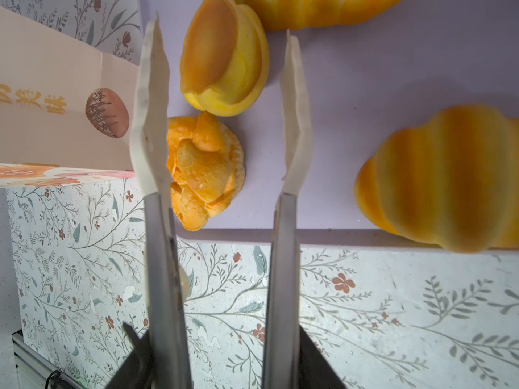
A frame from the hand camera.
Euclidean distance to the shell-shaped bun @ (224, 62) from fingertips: 13.5 centimetres
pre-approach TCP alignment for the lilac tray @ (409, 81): 11.4 centimetres to the right, 8.1 centimetres up
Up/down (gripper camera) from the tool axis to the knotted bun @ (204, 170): up
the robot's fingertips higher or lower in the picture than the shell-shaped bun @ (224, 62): lower
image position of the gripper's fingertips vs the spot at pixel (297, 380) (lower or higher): higher
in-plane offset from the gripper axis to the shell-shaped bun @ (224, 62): 0.1 centimetres to the right, 9.0 centimetres up
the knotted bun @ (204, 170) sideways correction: 1.4 centimetres to the left
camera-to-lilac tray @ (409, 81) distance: 14.8 centimetres
